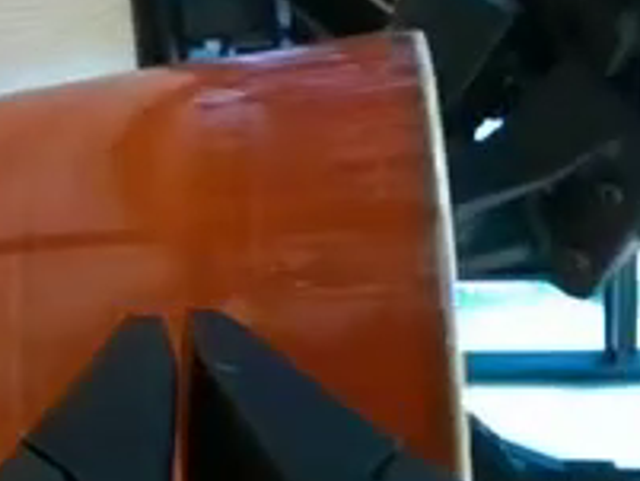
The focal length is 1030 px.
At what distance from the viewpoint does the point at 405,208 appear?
0.419 feet

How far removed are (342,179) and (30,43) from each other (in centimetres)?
25.4

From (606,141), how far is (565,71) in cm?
2.0

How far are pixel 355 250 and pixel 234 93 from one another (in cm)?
2.9

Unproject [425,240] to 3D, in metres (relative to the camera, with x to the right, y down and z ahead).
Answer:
(0.011, 0.000, 0.126)

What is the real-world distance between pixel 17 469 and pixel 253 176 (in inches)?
2.74

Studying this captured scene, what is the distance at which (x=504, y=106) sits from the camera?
25.5 centimetres

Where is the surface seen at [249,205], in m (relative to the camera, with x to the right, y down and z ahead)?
(-0.009, -0.004, 0.131)

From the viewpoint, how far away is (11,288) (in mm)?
134

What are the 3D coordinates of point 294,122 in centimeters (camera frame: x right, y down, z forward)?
(-0.4, -1.5, 13.5)

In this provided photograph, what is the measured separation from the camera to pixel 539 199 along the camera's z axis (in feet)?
0.795

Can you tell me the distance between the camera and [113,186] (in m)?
0.136

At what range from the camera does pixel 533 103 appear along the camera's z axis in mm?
239

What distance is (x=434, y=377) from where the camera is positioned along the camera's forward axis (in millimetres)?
121

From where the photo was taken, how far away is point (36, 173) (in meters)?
0.140

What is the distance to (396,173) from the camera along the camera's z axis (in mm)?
129
